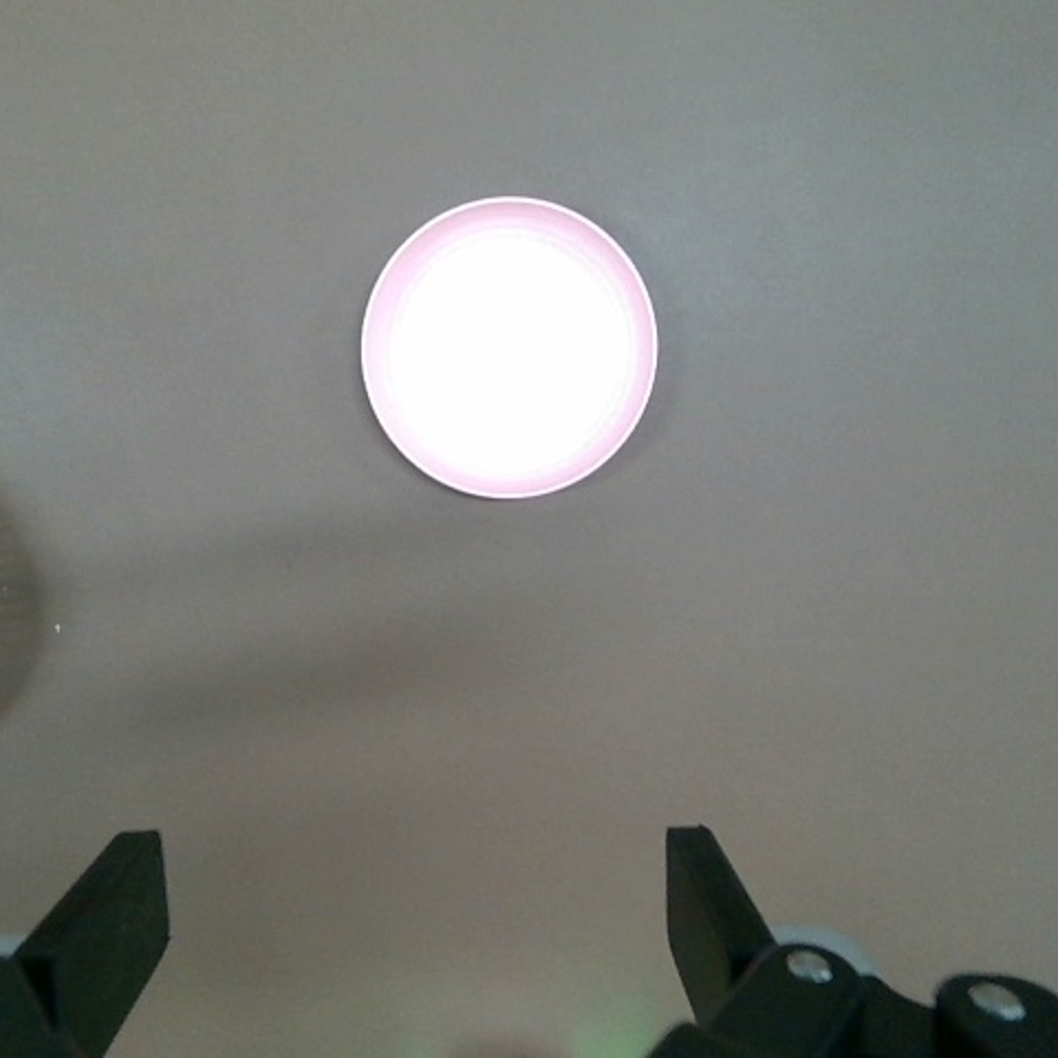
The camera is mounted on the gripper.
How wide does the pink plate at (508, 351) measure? 19.6 centimetres
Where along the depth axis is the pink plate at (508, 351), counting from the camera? 58.3 centimetres
